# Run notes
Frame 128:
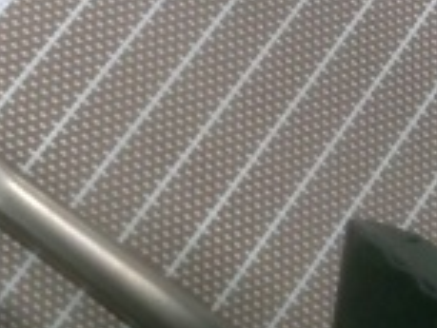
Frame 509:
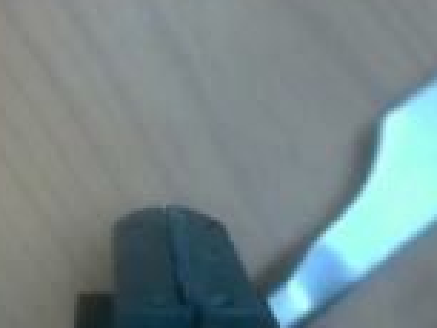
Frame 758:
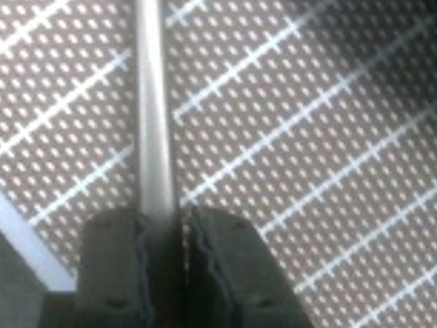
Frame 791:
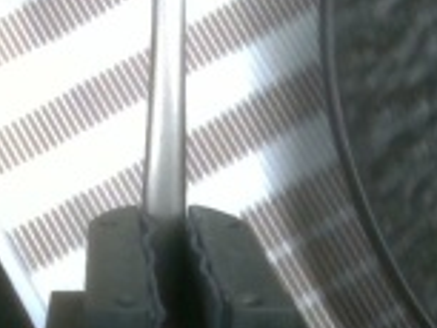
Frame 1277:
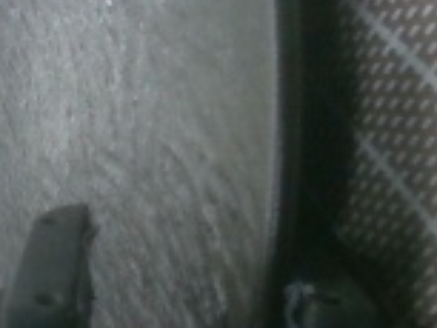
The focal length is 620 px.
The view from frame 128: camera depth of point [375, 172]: 15cm
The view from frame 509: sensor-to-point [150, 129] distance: 12cm
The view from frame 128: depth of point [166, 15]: 14cm
